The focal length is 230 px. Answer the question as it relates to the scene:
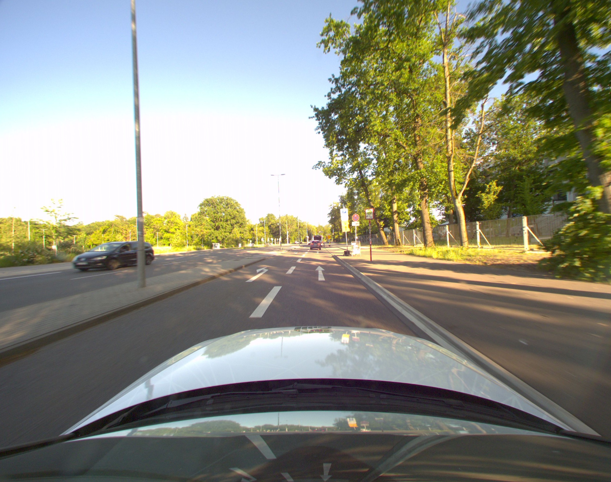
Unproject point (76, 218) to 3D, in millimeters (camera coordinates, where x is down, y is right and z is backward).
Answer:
(-2094, -23714, -23278)

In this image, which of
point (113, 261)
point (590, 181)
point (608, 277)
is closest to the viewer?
point (608, 277)

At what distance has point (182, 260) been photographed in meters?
18.8

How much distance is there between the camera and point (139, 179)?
715 centimetres

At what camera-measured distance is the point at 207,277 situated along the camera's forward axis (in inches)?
351

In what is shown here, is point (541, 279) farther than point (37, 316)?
Yes

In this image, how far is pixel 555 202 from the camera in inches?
266

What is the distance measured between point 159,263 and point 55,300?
11503 millimetres

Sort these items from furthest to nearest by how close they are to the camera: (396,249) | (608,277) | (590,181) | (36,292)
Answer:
(396,249) → (36,292) → (590,181) → (608,277)

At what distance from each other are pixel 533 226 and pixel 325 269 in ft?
35.5

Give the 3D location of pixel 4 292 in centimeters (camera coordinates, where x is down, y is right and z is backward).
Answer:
(162, -946, -709)

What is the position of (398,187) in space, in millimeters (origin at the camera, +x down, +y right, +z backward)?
(-4064, 7054, -18123)

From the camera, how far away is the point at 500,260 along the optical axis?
9598 millimetres

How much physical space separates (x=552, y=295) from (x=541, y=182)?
4459 mm

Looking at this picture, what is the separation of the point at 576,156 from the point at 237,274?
12.0 meters

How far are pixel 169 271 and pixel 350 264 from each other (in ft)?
30.8

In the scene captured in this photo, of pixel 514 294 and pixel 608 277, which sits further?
pixel 608 277

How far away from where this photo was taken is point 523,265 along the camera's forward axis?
818cm

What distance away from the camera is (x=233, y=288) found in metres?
7.11

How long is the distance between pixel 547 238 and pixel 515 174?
2992cm

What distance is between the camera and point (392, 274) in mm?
8166

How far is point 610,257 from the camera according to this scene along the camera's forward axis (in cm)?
558

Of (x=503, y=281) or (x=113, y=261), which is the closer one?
(x=503, y=281)
